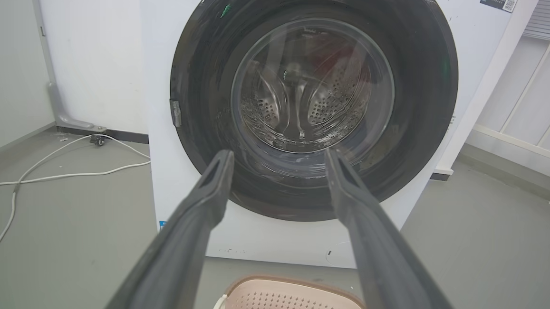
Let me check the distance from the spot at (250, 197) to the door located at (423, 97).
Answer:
37.7 centimeters
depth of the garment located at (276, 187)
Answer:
I can't find the garment in this picture.
